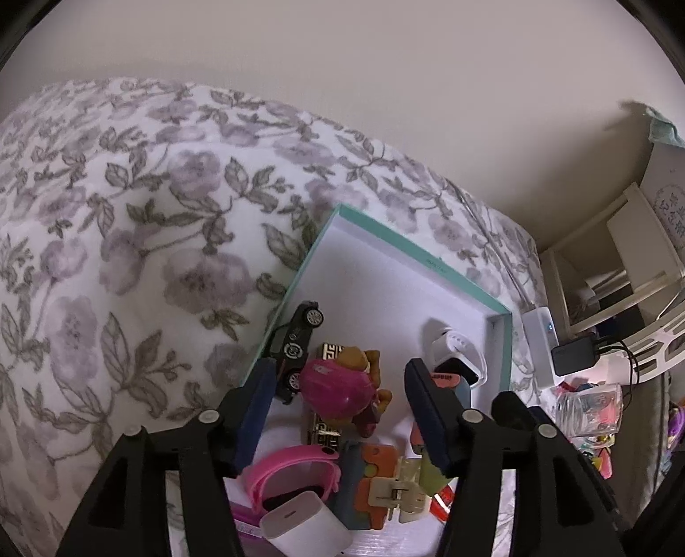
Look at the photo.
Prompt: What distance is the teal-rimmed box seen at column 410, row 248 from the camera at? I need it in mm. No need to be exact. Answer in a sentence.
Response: The distance between the lens and the teal-rimmed box seen at column 410, row 248 is 260 mm.

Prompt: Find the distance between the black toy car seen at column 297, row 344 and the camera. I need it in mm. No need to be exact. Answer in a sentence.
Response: The distance from the camera to the black toy car seen at column 297, row 344 is 167 mm.

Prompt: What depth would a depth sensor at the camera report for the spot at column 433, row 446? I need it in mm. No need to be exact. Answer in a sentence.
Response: From the viewpoint of this photo, the spot at column 433, row 446 is 74 mm away.

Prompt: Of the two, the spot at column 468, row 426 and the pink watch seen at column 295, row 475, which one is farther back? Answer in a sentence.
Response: Between the pink watch seen at column 295, row 475 and the spot at column 468, row 426, the one that lies farther from the camera is the pink watch seen at column 295, row 475.

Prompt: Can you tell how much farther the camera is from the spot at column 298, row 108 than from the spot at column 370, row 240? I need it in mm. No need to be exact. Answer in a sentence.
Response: The spot at column 298, row 108 sits deeper in the scene than the spot at column 370, row 240, by 90 mm.

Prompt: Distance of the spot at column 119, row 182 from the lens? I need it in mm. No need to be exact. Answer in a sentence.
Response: From the viewpoint of this photo, the spot at column 119, row 182 is 199 mm away.

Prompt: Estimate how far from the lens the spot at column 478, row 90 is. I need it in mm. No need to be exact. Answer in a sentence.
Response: Relative to the camera, the spot at column 478, row 90 sits at a depth of 296 mm.

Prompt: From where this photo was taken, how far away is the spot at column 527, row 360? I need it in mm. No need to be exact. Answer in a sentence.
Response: As far as I can tell, the spot at column 527, row 360 is 297 mm from the camera.

